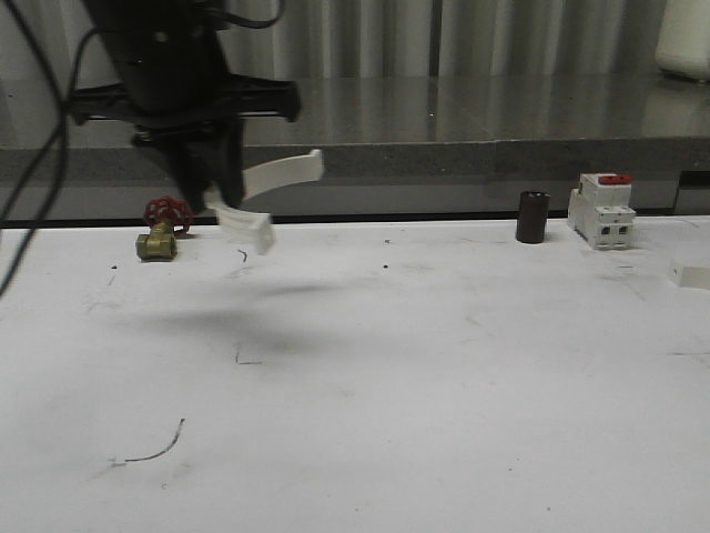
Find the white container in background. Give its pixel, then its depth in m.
(682, 42), 1.016 m
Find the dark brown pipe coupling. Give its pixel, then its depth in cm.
(534, 205), 57.4 cm
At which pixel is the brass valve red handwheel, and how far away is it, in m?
(168, 218), 0.598 m
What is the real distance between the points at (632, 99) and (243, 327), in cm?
121.1
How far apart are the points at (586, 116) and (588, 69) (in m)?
0.103
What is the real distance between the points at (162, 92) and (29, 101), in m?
1.136
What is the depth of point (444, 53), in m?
1.197
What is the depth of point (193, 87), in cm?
33.3
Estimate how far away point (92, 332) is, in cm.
44.4
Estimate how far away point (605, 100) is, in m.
1.235
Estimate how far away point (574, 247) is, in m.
0.590
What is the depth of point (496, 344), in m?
0.420
